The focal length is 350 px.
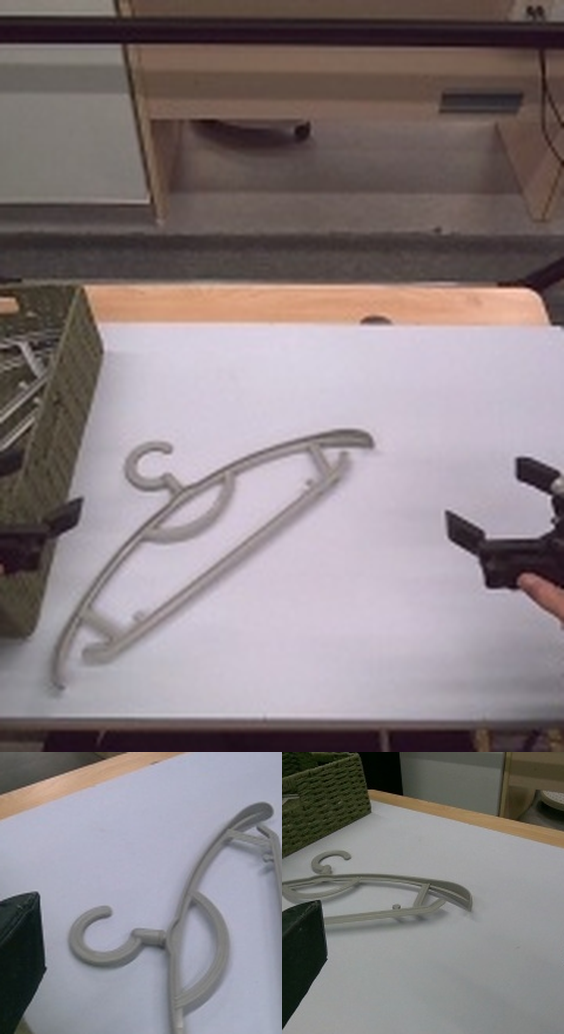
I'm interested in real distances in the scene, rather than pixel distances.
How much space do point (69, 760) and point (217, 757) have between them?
150.3 cm

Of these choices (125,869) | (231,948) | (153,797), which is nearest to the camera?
(231,948)

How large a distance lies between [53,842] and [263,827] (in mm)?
240

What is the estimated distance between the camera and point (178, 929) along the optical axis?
302 mm

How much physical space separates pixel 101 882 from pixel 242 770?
31.2cm

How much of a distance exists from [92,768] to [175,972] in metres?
0.40

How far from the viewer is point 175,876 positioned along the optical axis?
1.172ft

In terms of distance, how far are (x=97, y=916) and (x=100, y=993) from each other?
0.248 feet

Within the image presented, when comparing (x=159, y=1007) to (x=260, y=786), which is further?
(x=260, y=786)

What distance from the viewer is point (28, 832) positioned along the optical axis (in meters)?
0.41

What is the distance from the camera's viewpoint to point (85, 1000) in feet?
0.85

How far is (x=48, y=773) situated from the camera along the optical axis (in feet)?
5.81

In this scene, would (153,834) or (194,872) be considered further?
(153,834)

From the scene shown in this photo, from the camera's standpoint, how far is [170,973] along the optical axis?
26.7 centimetres

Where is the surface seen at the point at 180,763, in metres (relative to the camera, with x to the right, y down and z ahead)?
(0.061, -0.199, 0.535)

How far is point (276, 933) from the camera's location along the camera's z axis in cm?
30.7

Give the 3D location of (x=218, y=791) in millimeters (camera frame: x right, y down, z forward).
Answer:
(107, -140, 479)

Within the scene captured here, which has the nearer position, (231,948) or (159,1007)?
(159,1007)

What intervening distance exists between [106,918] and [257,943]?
0.13 m

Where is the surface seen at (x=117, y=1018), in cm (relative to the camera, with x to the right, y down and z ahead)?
(-1.7, 9.1, 25.1)

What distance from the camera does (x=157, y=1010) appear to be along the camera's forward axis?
0.26 m

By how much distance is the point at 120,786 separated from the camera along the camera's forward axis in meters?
0.49

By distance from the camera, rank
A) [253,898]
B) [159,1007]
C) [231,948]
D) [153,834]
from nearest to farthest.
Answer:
[159,1007]
[231,948]
[253,898]
[153,834]
